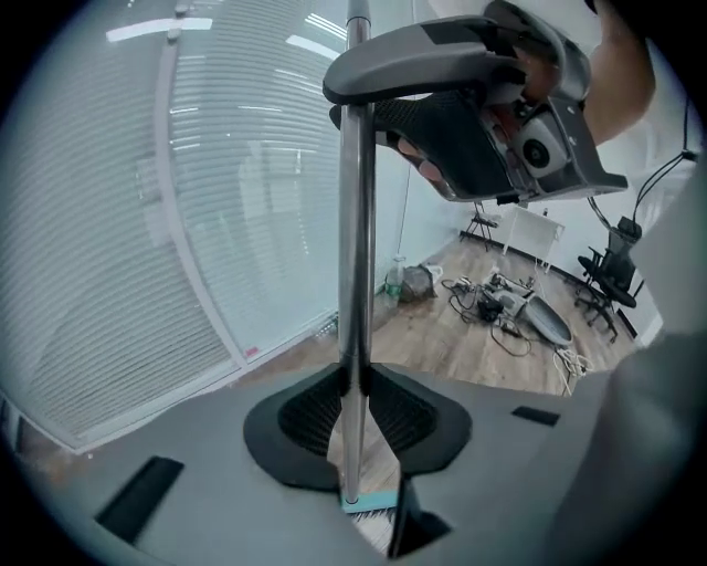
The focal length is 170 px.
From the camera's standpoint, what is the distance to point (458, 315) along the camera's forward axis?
0.964 m

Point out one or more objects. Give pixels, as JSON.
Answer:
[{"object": "metal shaft", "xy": [355, 275]}]

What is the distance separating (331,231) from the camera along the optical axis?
0.681 m

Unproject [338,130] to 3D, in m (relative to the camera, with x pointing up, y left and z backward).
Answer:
(0.557, 0.061, -0.486)

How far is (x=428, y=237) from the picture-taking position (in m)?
1.514

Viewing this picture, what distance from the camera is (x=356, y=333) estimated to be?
0.328 feet

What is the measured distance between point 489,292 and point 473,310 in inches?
10.85

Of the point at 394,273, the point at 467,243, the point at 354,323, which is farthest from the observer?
the point at 467,243

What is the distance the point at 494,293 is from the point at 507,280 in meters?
0.308

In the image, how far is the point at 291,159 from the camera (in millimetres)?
432

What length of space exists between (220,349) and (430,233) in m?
1.775

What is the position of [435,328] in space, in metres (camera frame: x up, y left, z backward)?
(-0.263, -0.456, -0.874)

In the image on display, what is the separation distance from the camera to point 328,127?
45.7 cm

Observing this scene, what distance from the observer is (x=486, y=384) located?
0.568 meters

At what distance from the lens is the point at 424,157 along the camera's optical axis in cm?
9.8

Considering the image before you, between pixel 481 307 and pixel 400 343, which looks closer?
pixel 400 343

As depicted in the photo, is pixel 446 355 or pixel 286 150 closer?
pixel 286 150

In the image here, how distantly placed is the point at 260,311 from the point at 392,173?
924 millimetres
